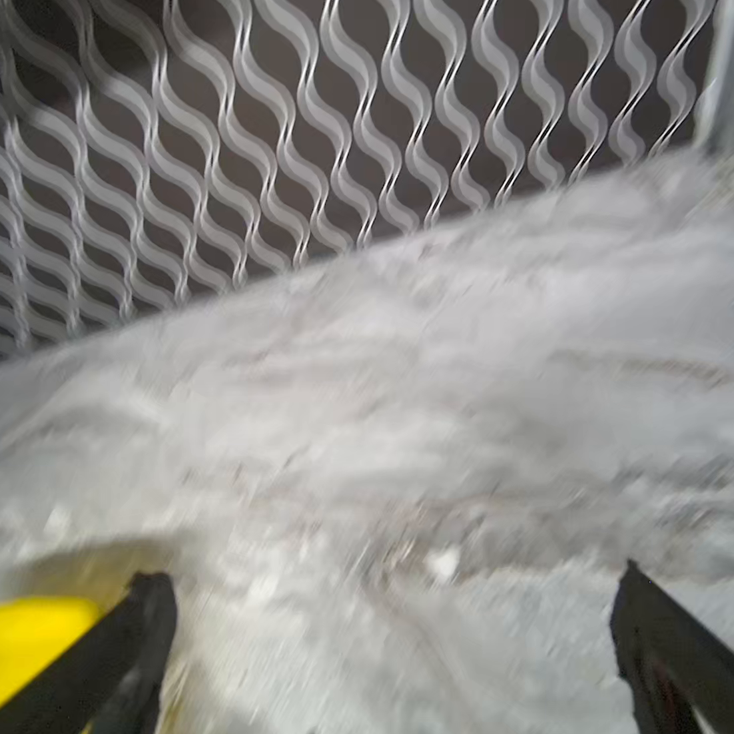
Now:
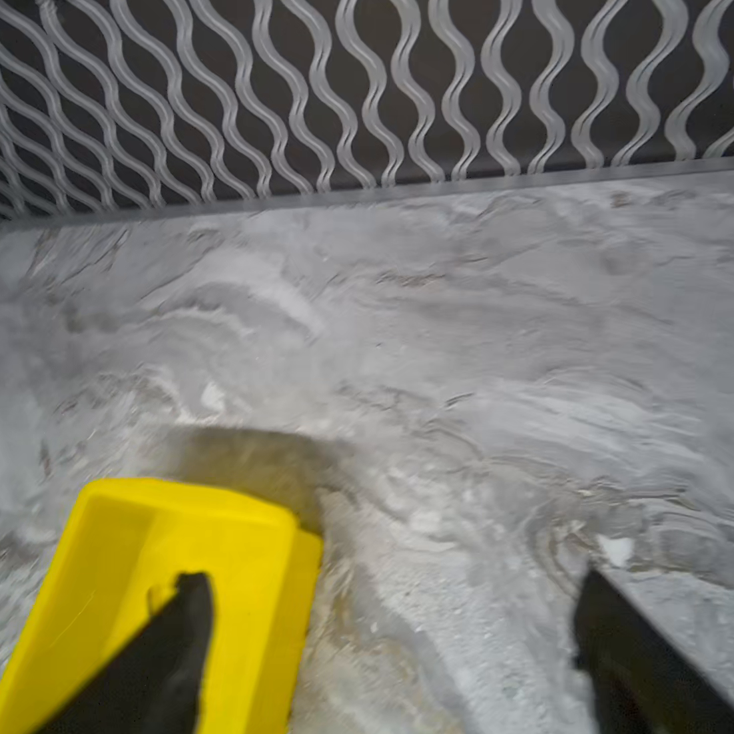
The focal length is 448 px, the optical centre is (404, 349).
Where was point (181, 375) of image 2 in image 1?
[27, 507]
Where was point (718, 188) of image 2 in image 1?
[502, 221]
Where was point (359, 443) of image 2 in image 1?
[200, 526]
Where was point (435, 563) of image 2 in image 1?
[272, 633]
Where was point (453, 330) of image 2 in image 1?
[291, 395]
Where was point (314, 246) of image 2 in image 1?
[167, 350]
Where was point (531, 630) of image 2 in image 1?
[367, 677]
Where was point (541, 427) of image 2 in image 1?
[369, 463]
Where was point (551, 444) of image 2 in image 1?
[379, 477]
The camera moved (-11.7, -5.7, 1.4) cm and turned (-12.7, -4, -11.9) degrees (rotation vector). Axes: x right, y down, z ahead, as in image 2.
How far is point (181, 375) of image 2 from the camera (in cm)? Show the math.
In image 1: (27, 507)
Lens distortion: small, but non-square pixels can throw off triangulation
Estimated depth ≈ 45.5 cm
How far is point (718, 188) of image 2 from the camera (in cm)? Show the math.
In image 1: (502, 221)
Lens distortion: small, but non-square pixels can throw off triangulation
Estimated depth ≈ 40.7 cm
